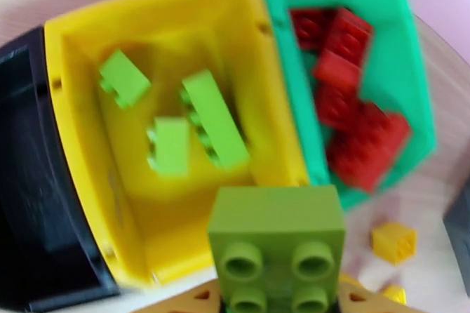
Tell me the distance from the camera to the yellow bin at (x=177, y=31).
A: 7 inches
B: 4 inches
C: 15 inches
Answer: A
From the tips of the fingers, how far is it to the adjoining green bin at (x=394, y=83)?
A: 8 inches
B: 14 inches
C: 24 inches
D: 43 inches
Answer: A
Are the gripper and the yellow bin at (x=177, y=31) aligned to within 1.7 inches?
A: No
B: Yes
Answer: A
How far must you still advance to be level with the light green lego at (x=201, y=96)?
A: 13 inches
B: 9 inches
C: 7 inches
D: 5 inches
Answer: D
is the light green lego at (x=201, y=96) left of the jaws
A: Yes
B: No
Answer: A
